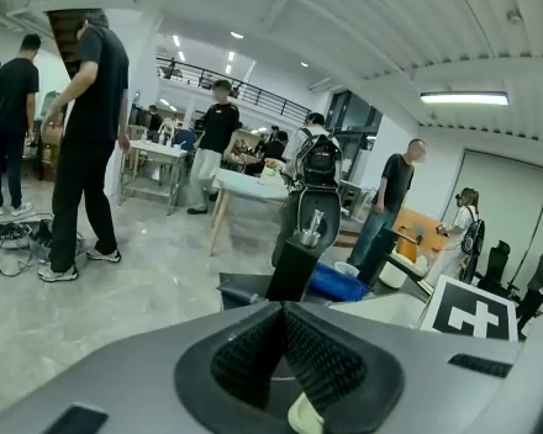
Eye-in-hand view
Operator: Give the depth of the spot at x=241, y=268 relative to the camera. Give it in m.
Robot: I'd estimate 1.87 m.
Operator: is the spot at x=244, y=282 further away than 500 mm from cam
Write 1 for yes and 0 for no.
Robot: 0
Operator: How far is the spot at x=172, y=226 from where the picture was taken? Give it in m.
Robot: Estimated at 2.15 m.
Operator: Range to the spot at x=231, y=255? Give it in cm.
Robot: I'd estimate 200 cm.
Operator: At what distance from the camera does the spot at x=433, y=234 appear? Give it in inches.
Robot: About 118 in from the camera.
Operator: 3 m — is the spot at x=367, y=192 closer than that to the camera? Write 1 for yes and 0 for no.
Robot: 0
